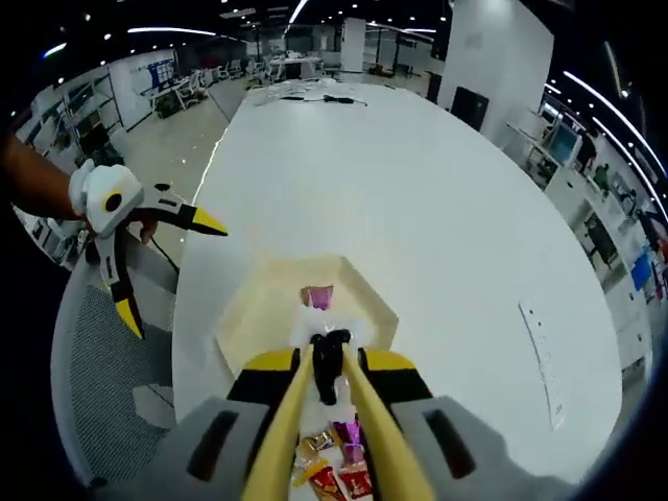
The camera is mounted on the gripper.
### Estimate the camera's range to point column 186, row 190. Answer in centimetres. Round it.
180 cm

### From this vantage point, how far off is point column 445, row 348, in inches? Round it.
10 in

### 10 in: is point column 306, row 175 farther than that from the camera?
Yes

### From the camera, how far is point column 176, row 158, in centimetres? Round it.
221 cm

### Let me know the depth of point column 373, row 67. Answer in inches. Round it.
172 in

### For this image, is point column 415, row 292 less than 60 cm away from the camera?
Yes

